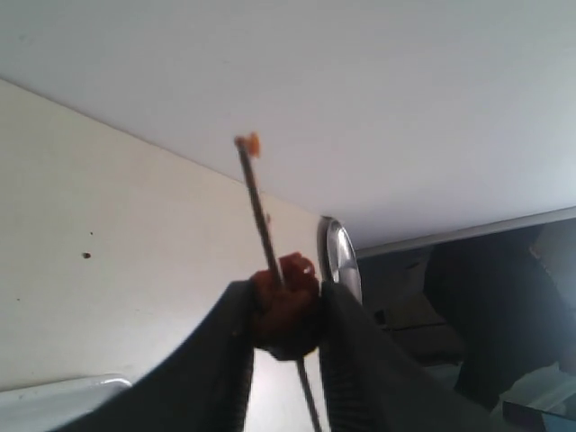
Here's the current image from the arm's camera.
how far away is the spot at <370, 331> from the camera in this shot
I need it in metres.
0.09 m.
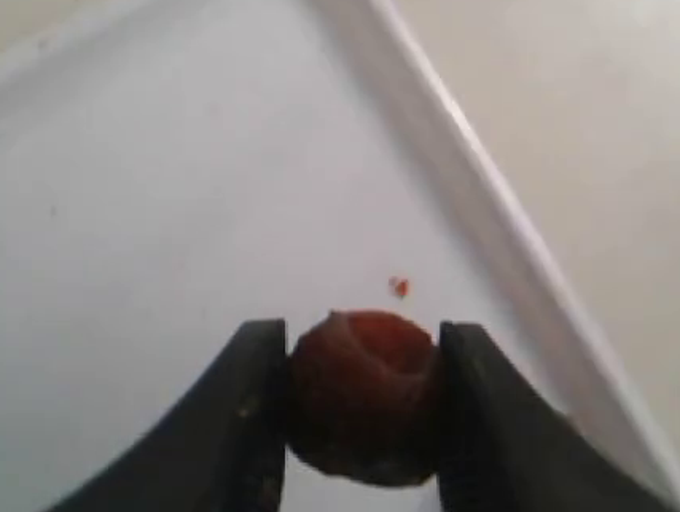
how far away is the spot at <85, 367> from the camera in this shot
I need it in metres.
0.22 m.
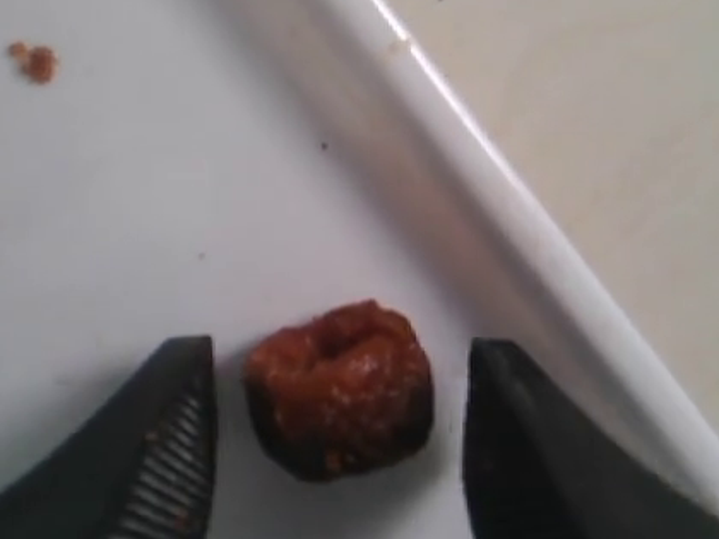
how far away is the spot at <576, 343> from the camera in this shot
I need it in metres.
0.13 m.
